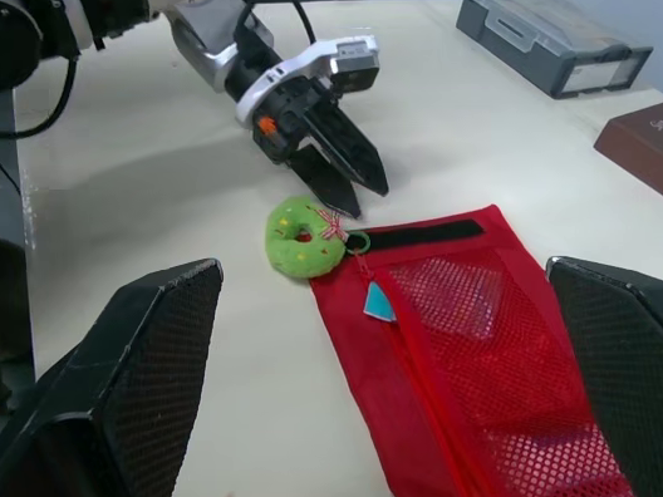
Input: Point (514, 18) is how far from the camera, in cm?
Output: Estimated at 63.2 cm.
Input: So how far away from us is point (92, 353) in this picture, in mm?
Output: Roughly 64 mm.
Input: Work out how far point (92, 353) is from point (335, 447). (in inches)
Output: Approximately 9.2 in.
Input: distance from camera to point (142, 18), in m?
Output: About 0.323 m from the camera.
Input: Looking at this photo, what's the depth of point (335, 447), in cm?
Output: 27.4 cm from the camera.
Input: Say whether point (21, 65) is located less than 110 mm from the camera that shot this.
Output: No
